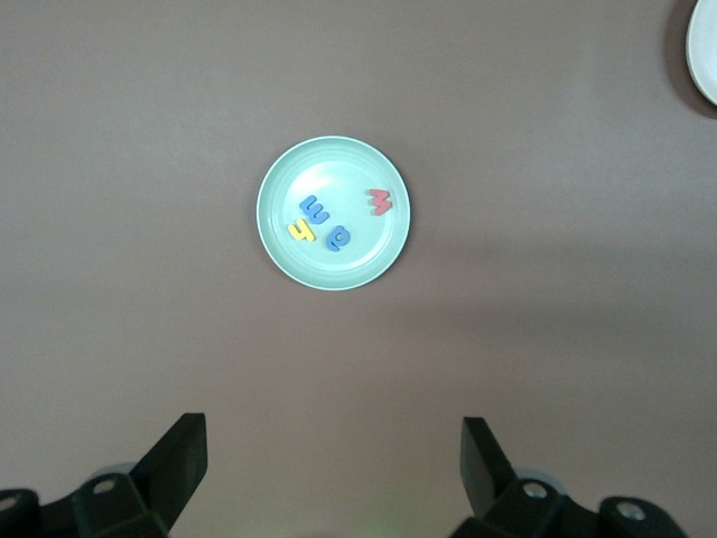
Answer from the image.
pixel (202, 37) depth from viewpoint - 54.6 centimeters.
pixel (355, 70) z distance from camera - 55.4 centimeters.
estimated depth of pixel (539, 181) - 58.1 centimeters.
pixel (186, 63) z-depth - 55.1 centimeters.
pixel (511, 39) range from camera - 54.7 centimeters.
depth reading for pixel (300, 364) - 62.7 centimeters.
pixel (146, 104) distance to camera - 56.1 centimeters.
